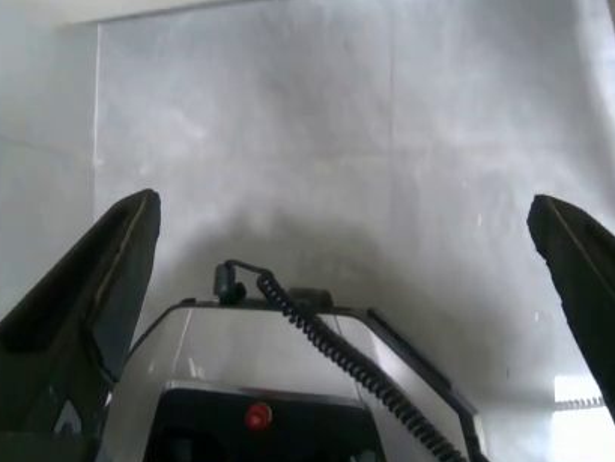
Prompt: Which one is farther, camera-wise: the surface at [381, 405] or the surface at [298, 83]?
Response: The surface at [298, 83]

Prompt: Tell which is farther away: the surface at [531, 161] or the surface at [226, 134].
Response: The surface at [226, 134]

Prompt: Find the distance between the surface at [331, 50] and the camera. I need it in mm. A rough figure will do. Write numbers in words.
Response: Seven hundred ninety-eight millimetres

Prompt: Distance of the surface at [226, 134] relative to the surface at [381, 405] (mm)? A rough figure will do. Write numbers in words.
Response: Five hundred thirty-three millimetres

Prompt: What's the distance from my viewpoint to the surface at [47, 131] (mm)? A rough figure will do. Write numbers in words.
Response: Eight hundred twenty-nine millimetres

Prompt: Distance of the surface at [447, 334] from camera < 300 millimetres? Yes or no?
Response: No

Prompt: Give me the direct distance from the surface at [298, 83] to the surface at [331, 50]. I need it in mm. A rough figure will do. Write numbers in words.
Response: Seventy-six millimetres

